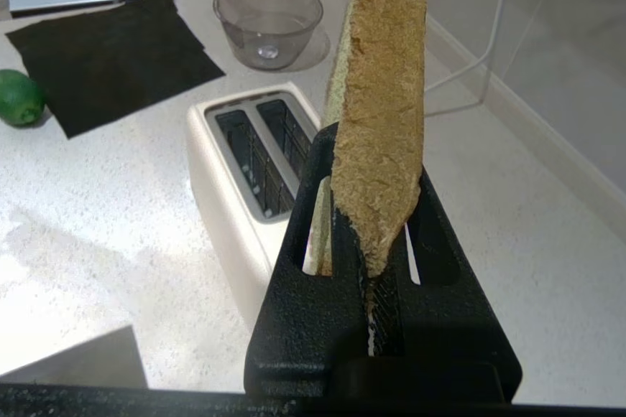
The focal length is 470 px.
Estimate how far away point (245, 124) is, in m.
0.44
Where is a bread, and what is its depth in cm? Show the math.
Location: (379, 136)
Opposite edges: (345, 87), (423, 92)
Size in the image = √((423 - 345)² + (92 - 87)²) = 78 px
True size ≈ 1.6 cm
Distance = focal length × true size / size in the image = 470 × 1.6 / 78 = 9.6 cm
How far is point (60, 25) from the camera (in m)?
0.77
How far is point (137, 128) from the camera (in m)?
0.64
